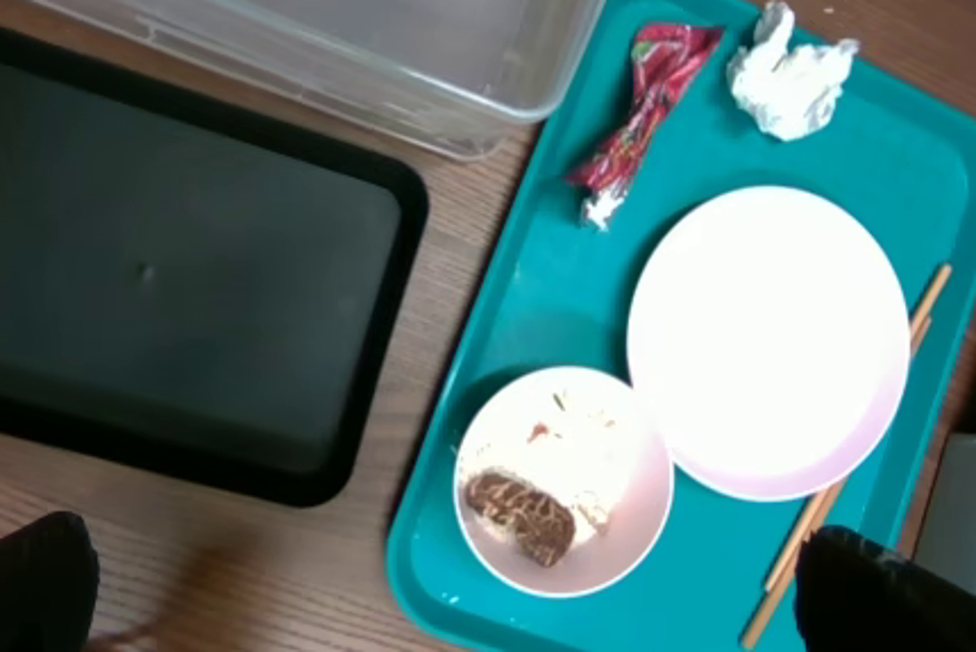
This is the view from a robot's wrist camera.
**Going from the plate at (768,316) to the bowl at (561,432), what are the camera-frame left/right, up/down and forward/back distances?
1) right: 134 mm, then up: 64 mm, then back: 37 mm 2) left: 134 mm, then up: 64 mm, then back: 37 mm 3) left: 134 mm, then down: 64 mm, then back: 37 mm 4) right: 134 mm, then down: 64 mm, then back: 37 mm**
3)

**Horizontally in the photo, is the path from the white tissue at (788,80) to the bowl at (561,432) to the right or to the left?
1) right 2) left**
2)

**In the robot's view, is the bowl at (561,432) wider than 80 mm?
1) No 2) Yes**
2)

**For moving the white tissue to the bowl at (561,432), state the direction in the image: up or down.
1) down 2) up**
1)

